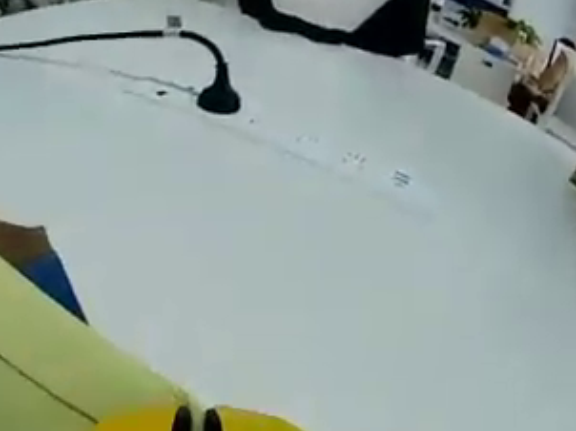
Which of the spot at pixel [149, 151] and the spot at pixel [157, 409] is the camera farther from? Of the pair the spot at pixel [149, 151] and the spot at pixel [157, 409], the one farther out is the spot at pixel [149, 151].
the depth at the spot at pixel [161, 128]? The depth of the spot at pixel [161, 128] is 291 mm.
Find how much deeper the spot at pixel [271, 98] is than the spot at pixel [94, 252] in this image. The camera's distance to the spot at pixel [271, 98] is greater than its distance to the spot at pixel [94, 252] by 221 mm.
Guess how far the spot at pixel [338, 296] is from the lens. In camera coordinates, the spot at pixel [338, 296] has a depth of 199 mm.
